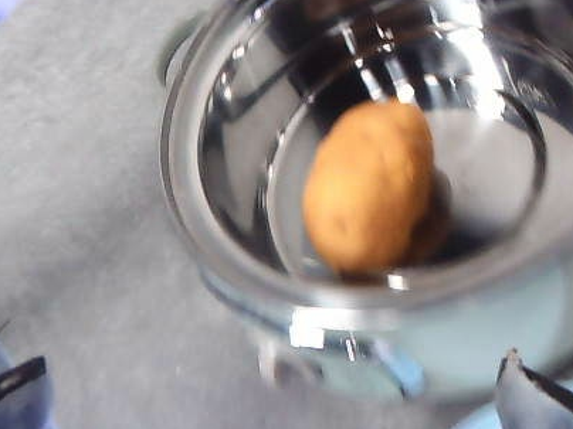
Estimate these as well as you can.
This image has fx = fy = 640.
[request] Which of the potato at (369, 187) and the spot at (278, 239) is at the greater distance from the camera?
[reply] The more distant is the spot at (278, 239).
[request] In this picture, how far from the camera is the spot at (148, 343), in inches?
[reply] About 17.7 in from the camera.
[request] Who's farther from the camera here, the spot at (172, 322) or the spot at (294, 21)?
[reply] The farther one is the spot at (172, 322).
[request] Which has the larger distance to the camera, the spot at (504, 113) or the spot at (70, 364)?
[reply] The spot at (70, 364) is the more distant one.
